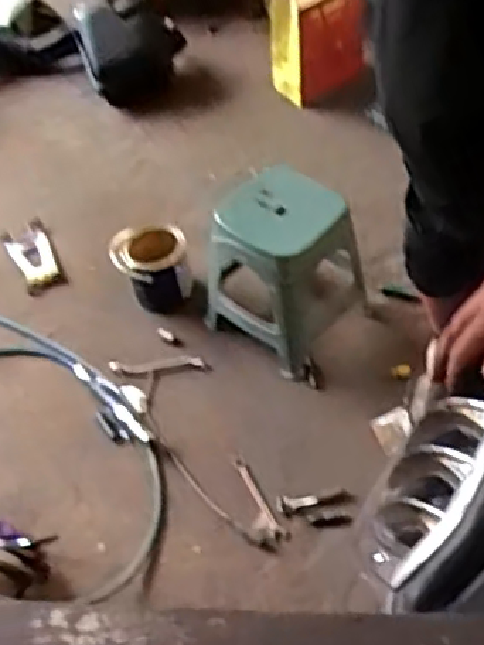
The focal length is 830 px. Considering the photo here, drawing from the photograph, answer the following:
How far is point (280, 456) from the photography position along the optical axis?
68.59 inches

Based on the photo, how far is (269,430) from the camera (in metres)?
1.787

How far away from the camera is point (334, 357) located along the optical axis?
1.902 meters

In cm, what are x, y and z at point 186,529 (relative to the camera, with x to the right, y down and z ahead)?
(-11.7, 42.6, 166.8)

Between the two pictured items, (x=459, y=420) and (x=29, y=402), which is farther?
(x=29, y=402)

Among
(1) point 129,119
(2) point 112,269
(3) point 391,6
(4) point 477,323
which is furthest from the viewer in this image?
(1) point 129,119

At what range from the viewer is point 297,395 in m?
1.847

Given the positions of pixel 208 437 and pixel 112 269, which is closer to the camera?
pixel 208 437

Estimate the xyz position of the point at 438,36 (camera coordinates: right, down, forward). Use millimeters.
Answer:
(205, -289, 918)

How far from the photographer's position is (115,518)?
168.0 cm

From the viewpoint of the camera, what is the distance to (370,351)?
1893mm

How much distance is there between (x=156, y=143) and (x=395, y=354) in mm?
1048

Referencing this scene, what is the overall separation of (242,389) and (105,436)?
12.57 inches

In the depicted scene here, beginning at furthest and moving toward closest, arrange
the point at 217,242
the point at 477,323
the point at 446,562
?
the point at 217,242 → the point at 477,323 → the point at 446,562

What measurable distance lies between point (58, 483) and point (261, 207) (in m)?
0.724

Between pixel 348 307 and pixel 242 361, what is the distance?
0.276 m

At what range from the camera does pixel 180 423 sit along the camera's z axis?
1829mm

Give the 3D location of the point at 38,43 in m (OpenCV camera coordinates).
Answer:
(-0.605, -0.816, 2.757)

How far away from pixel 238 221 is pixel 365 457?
55.5 centimetres

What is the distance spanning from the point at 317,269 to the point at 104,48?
112.3 cm

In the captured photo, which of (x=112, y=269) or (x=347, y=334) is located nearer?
(x=347, y=334)

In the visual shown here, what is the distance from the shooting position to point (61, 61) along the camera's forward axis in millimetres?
2697

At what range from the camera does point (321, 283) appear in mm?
1952
